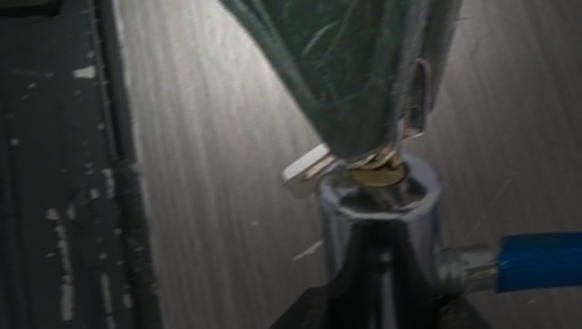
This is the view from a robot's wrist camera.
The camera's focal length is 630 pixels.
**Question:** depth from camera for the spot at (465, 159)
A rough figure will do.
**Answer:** Somewhere near 13 inches.

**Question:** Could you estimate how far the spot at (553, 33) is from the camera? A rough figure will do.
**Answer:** The spot at (553, 33) sits about 14 inches away.

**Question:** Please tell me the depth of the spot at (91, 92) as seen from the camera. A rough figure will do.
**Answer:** It's about 13 inches away.

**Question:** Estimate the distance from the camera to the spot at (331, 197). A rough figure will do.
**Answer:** Estimated at 5 inches.

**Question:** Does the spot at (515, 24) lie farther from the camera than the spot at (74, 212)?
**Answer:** Yes

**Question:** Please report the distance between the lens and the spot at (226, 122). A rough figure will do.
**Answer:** Depth: 13 inches.

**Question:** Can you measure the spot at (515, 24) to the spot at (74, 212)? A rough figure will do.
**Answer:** roughly 10 inches

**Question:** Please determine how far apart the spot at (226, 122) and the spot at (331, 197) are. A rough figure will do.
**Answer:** I get 8 inches.

